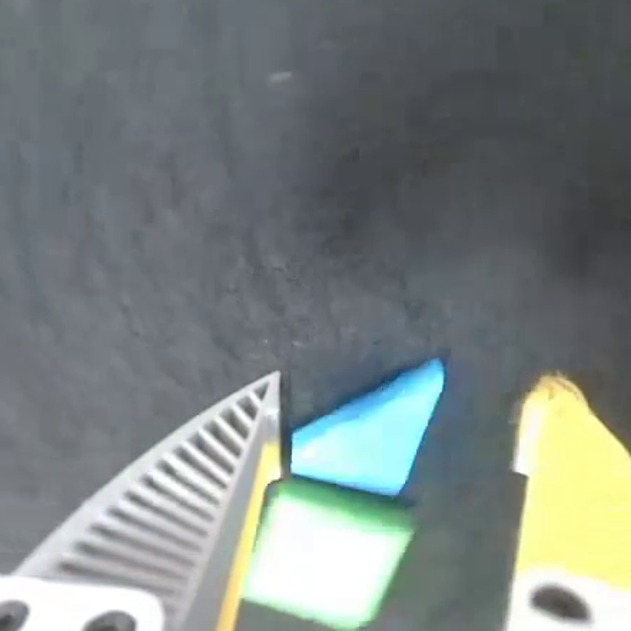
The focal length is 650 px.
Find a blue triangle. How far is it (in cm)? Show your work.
Position in the image: (365, 434)
Endpoints: (356, 397), (404, 485)
Size in the image = sqrt((404 - 356)^2 + (485 - 397)^2) = 100 px
True size: about 2.5 cm
Distance = focal length * true size / size in the image = 650 * 2.5 / 100 = 16.2 cm
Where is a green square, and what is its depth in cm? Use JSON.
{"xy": [324, 550], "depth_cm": 15.0}
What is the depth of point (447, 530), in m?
0.175
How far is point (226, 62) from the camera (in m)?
0.127
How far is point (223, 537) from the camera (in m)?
0.087
